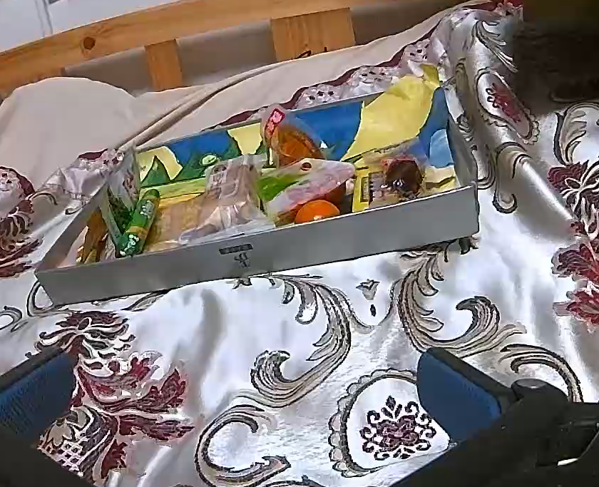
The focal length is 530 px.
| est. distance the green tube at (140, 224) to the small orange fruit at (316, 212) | 14.7 centimetres |
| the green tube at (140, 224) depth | 42.2 centimetres |
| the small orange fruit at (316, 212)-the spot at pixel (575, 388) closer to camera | the spot at pixel (575, 388) |
